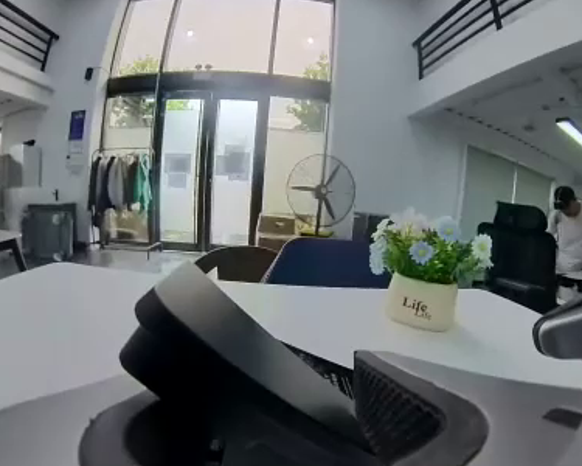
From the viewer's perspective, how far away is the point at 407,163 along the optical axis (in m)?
3.273

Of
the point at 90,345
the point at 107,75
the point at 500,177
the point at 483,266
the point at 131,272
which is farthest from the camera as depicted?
the point at 500,177

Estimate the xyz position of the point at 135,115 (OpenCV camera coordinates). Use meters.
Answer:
(-2.355, -1.804, 2.982)

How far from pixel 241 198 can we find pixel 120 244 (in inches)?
81.50

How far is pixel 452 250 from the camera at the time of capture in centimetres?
30.5

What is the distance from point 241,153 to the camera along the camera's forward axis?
331.3 cm

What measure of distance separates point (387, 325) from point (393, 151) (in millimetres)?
3472

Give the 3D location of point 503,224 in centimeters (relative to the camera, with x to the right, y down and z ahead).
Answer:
(116.8, -5.5, 102.9)

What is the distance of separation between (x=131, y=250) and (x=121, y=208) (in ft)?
2.499

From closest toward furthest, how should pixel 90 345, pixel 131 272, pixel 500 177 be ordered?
pixel 90 345 < pixel 131 272 < pixel 500 177

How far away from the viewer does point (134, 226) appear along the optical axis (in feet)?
10.662

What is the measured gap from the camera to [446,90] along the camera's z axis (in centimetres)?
232.9

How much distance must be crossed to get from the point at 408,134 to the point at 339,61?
4.959 feet

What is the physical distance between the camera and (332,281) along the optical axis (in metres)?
0.645

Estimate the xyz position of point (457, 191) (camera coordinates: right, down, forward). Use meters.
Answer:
(2.766, -0.702, 3.411)

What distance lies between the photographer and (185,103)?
3.079 m

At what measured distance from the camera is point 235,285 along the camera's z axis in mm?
474

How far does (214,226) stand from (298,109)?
7.077 ft

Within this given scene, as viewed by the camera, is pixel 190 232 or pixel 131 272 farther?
pixel 190 232

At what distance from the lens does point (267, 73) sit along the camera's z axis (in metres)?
3.085

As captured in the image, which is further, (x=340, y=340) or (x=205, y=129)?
(x=205, y=129)

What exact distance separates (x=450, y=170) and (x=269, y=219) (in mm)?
3039

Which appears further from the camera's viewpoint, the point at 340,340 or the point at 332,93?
the point at 332,93
